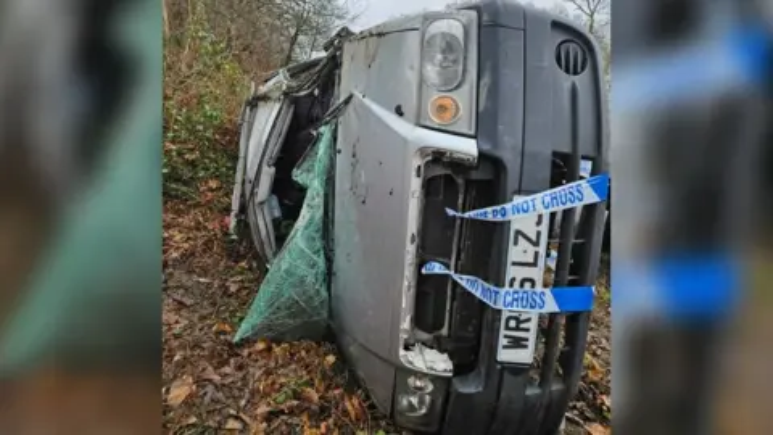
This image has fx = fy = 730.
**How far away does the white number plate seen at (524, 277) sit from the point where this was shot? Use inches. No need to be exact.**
88 in

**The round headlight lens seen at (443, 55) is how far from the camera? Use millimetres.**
2254 mm

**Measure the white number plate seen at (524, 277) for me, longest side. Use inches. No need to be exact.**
20 in

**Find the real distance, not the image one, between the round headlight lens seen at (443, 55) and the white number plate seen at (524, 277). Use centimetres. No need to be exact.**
73 cm

